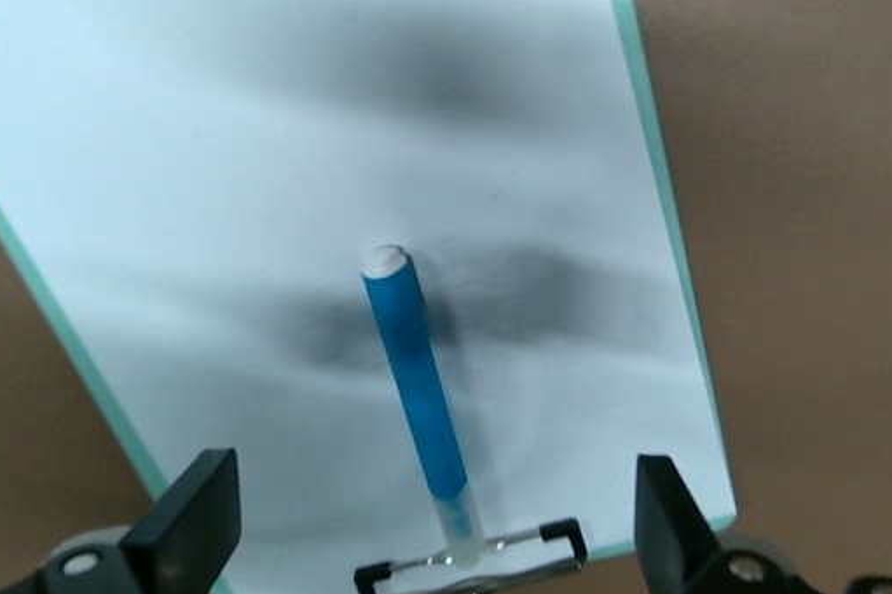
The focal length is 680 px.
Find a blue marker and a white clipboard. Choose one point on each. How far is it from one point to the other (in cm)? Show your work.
Blue marker: pixel (419, 397), depth ≈ 23.4 cm
White clipboard: pixel (276, 65), depth ≈ 20.9 cm
Difference across the image ≈ 11.7 cm
Depth difference = 23.4 - 20.9 = 2.5 cm
Straight-line distance = √(difference across the image² + depth difference²) = √(11.7² + 2.5²) = 12.0 cm
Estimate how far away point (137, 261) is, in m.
0.230
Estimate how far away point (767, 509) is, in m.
0.275
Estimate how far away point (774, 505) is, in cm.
27.4
